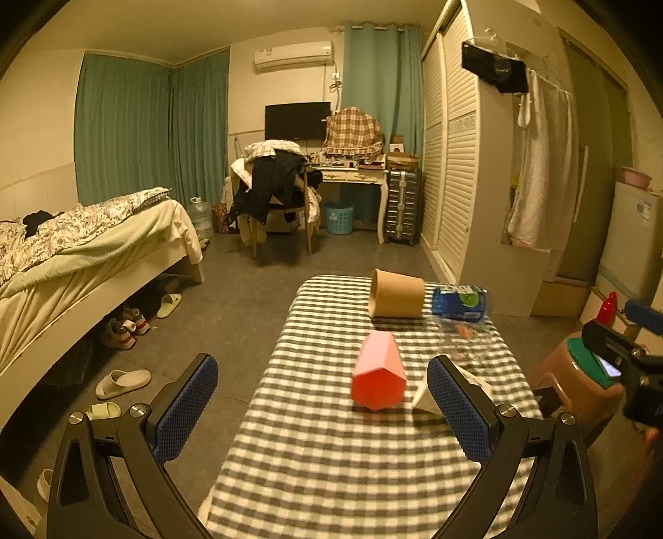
what is distance between the spot at pixel x=214, y=235 and the spot at pixel x=229, y=249
(Unit: metres) -> 0.59
Kindly provide the distance between the spot at pixel x=510, y=300 and the spot at pixel x=162, y=163. (Unit: metres) -> 4.01
Looking at this photo, what's the depth of the spot at pixel x=510, y=300? (Unit: metres) -> 1.24
What's the distance between the spot at pixel x=218, y=88 and the spot at pixel x=310, y=190? (Unit: metres) -> 2.17
does the spot at pixel x=310, y=190 sit further than 0.9 m away from the lens -> yes
Say the depth of the spot at pixel x=214, y=235. (Unit: metres) -> 2.68
